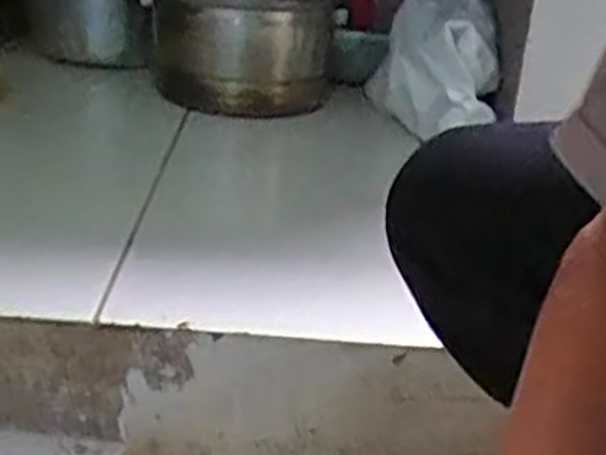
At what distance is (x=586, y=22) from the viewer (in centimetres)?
105.1

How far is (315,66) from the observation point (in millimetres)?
1234

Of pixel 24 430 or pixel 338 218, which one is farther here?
pixel 338 218

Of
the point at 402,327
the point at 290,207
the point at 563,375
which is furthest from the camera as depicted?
the point at 402,327

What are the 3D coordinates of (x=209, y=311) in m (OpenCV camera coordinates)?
(-0.140, 0.125, 1.325)

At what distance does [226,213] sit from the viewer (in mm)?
1235

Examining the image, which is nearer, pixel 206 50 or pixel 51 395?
pixel 51 395

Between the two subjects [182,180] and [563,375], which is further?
[182,180]

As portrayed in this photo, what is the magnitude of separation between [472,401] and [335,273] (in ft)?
2.50

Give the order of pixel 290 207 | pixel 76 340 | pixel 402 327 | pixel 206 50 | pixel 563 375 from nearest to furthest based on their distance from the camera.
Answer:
pixel 563 375
pixel 76 340
pixel 206 50
pixel 290 207
pixel 402 327

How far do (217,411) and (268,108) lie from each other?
0.60 metres

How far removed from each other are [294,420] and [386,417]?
7.2 cm

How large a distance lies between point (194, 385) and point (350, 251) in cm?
76.6

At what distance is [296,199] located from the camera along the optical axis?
1289mm

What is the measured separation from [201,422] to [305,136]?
2.073 feet

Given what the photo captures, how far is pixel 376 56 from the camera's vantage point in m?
1.34

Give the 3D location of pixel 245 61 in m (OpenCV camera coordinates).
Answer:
(-0.071, -0.205, 1.144)

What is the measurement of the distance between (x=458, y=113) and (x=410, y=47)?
136 millimetres

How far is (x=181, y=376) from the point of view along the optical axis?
0.69m

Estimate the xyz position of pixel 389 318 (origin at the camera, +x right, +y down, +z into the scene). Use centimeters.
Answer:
(14.9, 15.6, 151.5)

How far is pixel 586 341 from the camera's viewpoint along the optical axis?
352mm

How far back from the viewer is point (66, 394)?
2.253ft

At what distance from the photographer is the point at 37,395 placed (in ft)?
2.24
